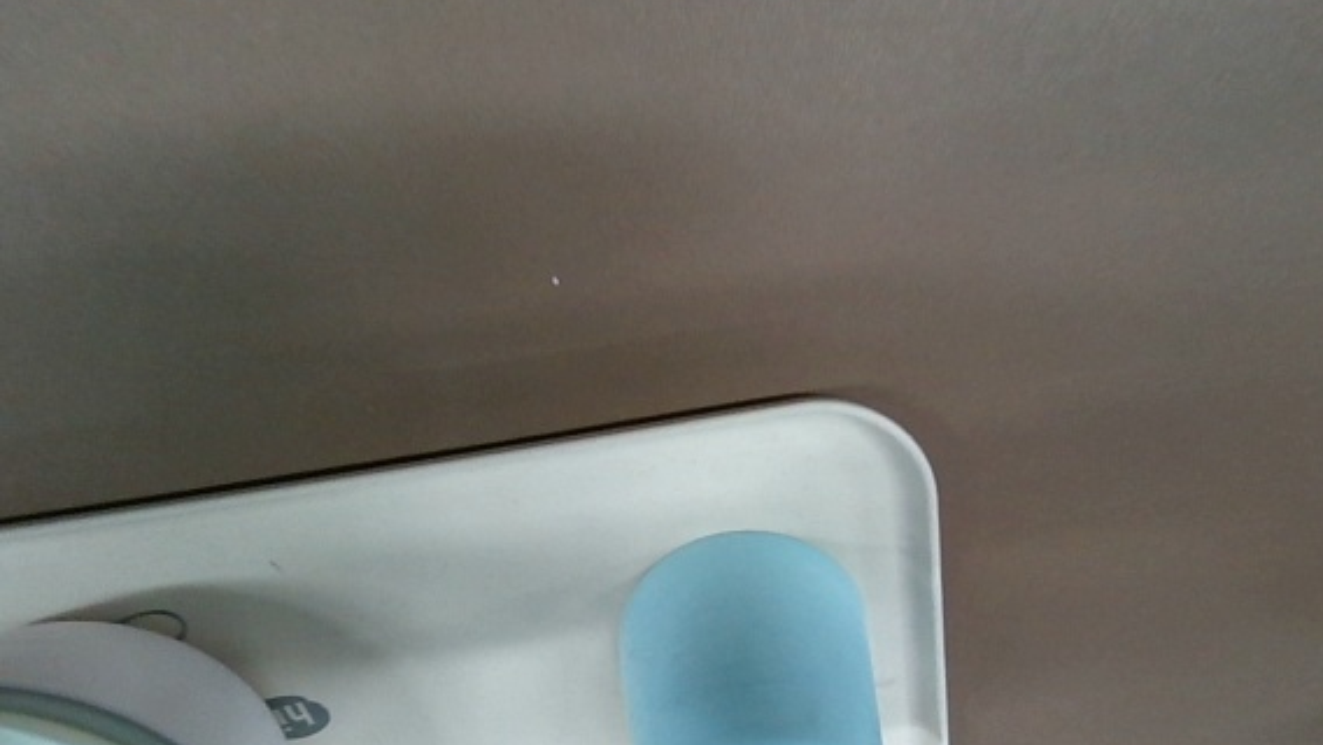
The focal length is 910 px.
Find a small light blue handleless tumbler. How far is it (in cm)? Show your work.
Position in the image: (748, 676)
Opposite edges: (633, 743), (876, 713)
Apparent span = sqrt((876 - 633)^2 + (743 - 713)^2) = 245 px
Actual span ≈ 6.0 cm
Distance from the camera = focal length * actual span / apparent span = 910 * 6.0 / 245 = 22.3 cm
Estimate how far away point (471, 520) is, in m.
0.255
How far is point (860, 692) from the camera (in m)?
0.226
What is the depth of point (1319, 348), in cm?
26.3
